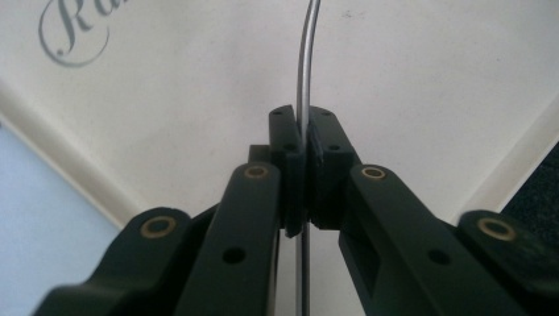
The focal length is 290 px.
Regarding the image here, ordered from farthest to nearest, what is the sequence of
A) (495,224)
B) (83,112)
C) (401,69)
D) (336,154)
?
1. (401,69)
2. (83,112)
3. (336,154)
4. (495,224)

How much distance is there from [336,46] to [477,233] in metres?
0.120

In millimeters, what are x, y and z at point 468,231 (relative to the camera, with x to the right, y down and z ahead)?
(42, 16, 63)

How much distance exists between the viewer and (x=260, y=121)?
14.4 cm

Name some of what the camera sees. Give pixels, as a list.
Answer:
- spoon (305,73)

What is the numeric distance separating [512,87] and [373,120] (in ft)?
0.312

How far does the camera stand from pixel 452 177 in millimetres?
164

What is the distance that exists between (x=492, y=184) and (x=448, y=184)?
0.026 m

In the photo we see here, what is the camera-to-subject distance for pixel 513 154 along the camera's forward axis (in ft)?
0.555

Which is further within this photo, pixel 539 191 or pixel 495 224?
pixel 539 191

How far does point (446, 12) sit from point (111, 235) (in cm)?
21.7

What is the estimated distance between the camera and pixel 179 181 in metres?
0.136

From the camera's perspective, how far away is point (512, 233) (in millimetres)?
62

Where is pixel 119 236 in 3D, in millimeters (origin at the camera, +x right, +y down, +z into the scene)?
(-34, 17, 61)

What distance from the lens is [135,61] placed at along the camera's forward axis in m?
0.134

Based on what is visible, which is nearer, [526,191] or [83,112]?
[83,112]

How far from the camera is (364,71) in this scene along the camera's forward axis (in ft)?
0.510

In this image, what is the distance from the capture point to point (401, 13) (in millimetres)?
161
